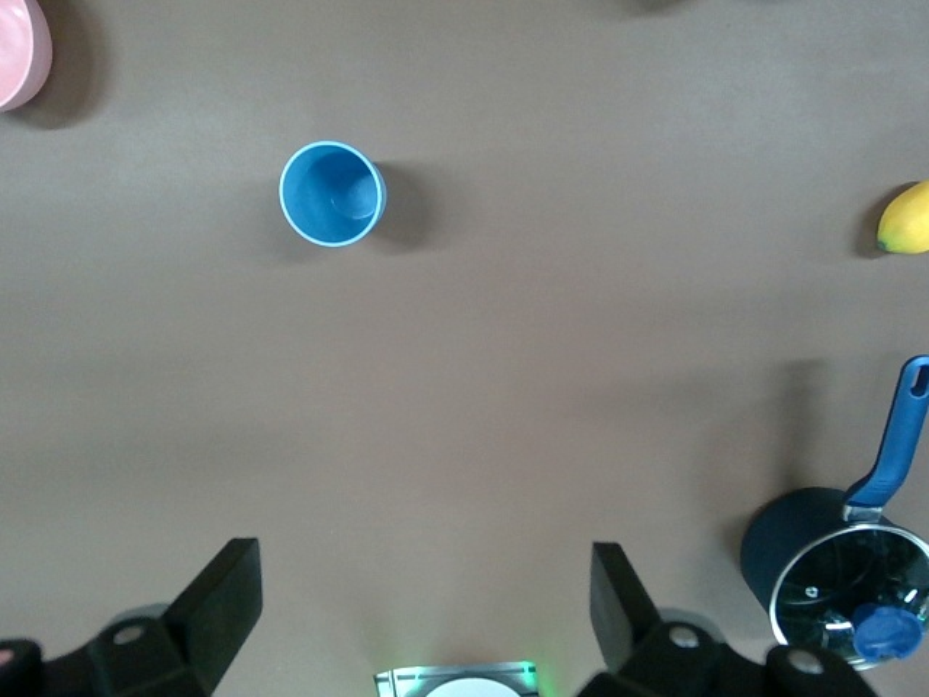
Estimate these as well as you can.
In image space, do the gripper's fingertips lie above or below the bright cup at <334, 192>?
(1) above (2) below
(2) below
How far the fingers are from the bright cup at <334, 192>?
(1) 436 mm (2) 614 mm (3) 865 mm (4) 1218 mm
(1) 436 mm
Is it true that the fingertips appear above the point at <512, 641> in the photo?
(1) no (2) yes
(2) yes
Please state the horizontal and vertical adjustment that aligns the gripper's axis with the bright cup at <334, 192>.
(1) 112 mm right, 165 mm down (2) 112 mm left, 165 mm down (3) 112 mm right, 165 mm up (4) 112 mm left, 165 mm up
(4) 112 mm left, 165 mm up
